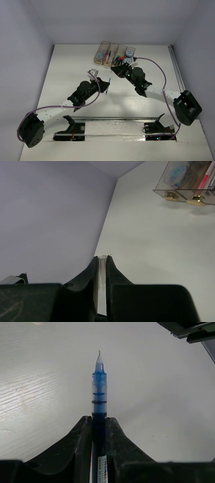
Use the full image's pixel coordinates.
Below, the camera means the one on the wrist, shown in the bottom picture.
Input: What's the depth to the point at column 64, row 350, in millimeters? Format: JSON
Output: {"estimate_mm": 377}
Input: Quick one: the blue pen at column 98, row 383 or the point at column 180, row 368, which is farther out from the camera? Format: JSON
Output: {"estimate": "point at column 180, row 368"}
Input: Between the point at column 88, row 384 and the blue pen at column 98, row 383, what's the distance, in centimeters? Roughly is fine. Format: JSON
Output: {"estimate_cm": 24}
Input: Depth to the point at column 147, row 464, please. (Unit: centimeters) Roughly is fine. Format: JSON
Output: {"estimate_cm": 3}
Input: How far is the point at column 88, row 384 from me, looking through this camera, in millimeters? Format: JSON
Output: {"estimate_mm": 377}
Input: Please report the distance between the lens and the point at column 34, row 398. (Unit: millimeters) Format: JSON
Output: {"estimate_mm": 317}
